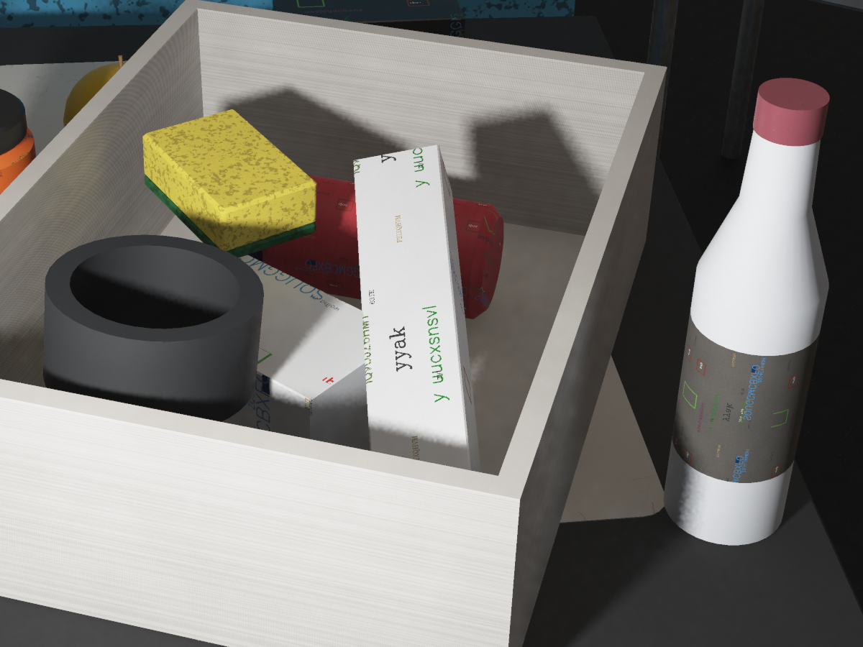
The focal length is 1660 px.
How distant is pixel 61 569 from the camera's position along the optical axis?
0.749 metres

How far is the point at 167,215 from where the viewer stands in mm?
1032

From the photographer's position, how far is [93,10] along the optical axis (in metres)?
1.403

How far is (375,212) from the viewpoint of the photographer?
32.17 inches

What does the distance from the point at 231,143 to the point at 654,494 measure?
0.293 meters

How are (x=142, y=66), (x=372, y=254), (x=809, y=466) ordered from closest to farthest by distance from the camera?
(x=372, y=254), (x=142, y=66), (x=809, y=466)

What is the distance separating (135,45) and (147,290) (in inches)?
19.72

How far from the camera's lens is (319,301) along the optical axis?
839 mm

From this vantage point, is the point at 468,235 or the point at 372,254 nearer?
the point at 372,254

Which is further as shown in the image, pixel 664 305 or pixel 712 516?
pixel 664 305

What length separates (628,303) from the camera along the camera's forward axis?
985mm

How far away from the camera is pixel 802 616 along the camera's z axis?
0.776 metres

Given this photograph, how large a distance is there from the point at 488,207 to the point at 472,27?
39.0cm

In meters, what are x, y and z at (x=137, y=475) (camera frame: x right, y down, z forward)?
(-0.125, 0.064, 0.704)

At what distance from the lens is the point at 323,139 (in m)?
1.049

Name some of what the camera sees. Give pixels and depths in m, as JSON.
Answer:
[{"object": "bottle", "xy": [753, 333], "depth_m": 0.742}]

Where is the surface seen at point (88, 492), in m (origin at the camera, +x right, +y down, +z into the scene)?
(-0.148, 0.073, 0.717)

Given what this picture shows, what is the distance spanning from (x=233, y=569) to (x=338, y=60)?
1.309ft
